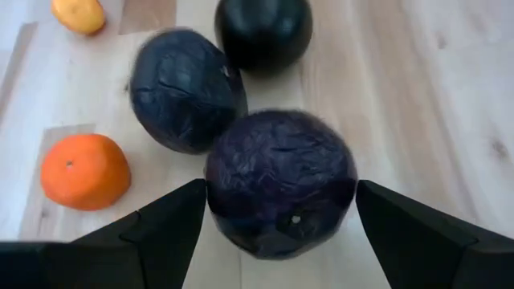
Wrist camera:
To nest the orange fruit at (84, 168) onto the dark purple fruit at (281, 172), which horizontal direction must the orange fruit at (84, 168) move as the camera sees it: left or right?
right

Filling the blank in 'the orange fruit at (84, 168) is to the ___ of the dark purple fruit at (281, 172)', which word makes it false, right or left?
right

